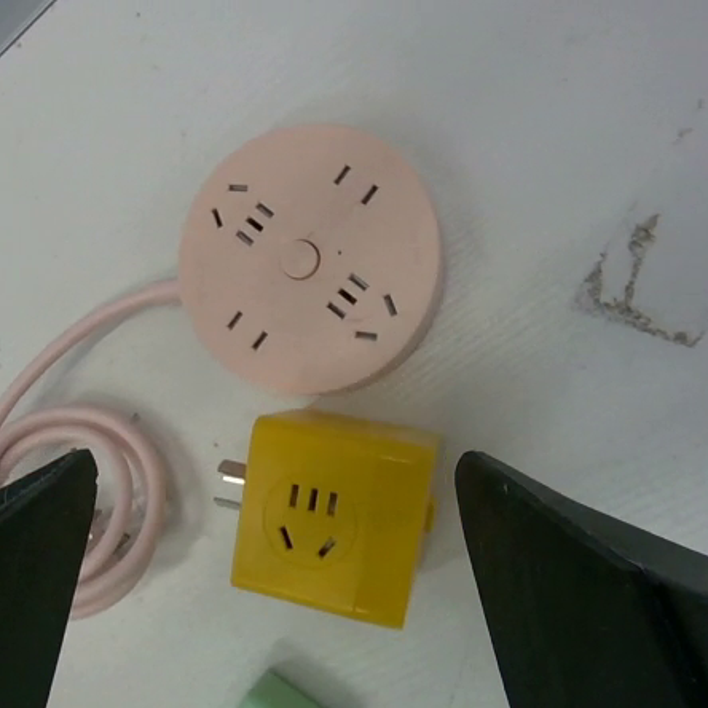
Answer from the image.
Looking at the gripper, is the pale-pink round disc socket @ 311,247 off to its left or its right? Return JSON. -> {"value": "right"}
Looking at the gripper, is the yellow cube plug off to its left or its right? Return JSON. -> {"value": "right"}
